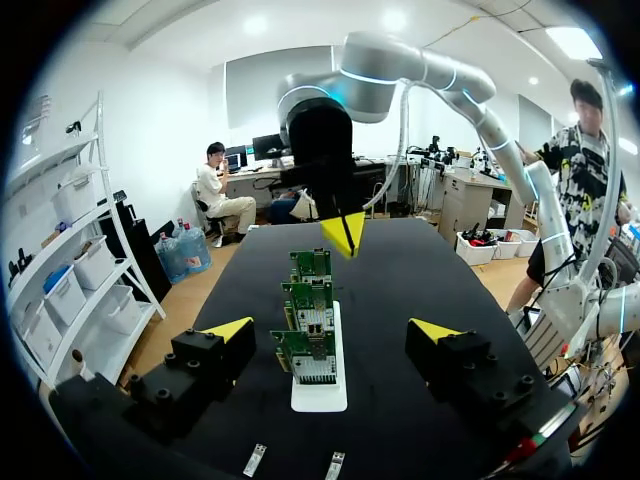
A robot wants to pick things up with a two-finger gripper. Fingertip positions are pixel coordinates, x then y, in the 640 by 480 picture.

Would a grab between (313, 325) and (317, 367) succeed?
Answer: Yes

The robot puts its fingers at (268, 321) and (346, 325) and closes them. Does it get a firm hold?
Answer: No

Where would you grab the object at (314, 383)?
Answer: [[268, 340], [341, 345]]

